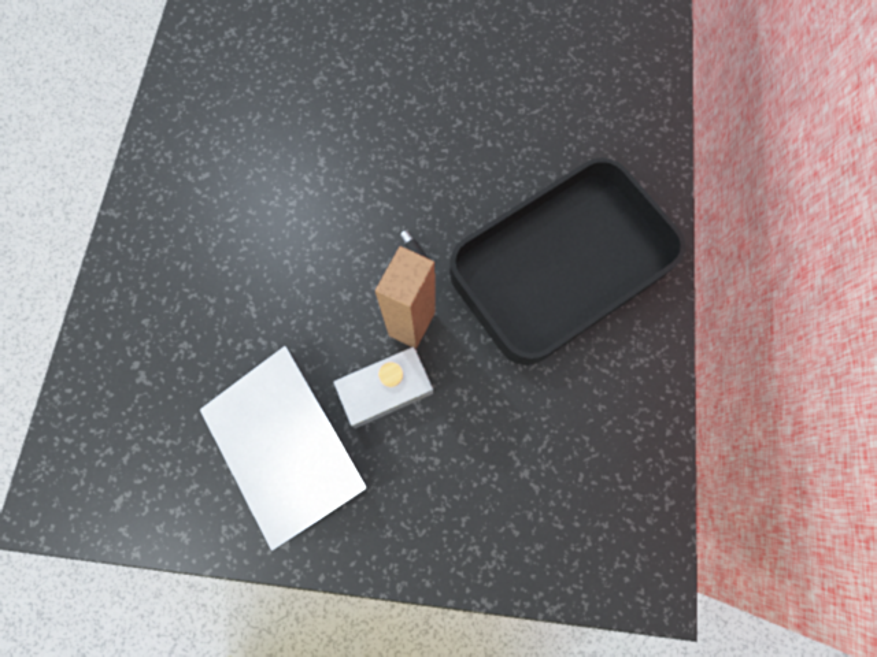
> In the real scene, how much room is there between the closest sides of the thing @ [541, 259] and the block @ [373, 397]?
About 7.4 centimeters.
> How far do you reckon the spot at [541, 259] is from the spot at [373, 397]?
About 23.2 centimeters.
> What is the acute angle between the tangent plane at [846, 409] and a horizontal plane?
About 90°.
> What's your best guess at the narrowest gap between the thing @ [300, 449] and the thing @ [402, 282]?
About 9.3 centimeters.
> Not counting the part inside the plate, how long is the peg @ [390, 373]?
About 0.7 centimeters.
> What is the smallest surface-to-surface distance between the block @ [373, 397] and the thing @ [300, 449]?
About 1.6 centimeters.
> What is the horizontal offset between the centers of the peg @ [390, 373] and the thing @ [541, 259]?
About 21.9 centimeters.
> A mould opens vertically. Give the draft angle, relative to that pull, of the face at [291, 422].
About 71°.
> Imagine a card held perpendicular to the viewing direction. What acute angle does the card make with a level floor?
About 16°.
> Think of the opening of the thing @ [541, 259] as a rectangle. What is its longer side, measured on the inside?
About 21.2 centimeters.
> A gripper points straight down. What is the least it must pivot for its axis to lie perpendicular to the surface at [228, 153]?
About 0°.
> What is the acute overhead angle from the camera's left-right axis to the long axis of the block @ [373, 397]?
About 24°.
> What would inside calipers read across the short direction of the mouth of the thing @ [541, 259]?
About 13.6 centimeters.
